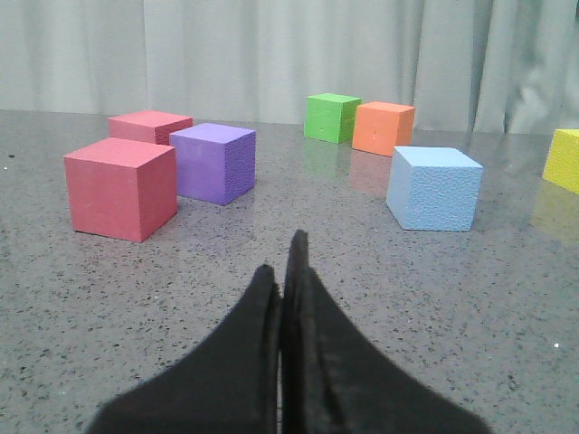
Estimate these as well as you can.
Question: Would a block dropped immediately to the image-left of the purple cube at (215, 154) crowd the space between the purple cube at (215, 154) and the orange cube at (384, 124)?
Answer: no

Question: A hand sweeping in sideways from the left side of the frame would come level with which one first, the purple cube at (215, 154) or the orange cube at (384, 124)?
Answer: the purple cube

